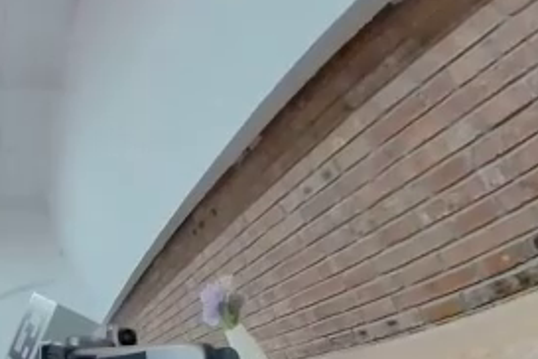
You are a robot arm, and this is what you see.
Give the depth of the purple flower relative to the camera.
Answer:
Roughly 0.726 m
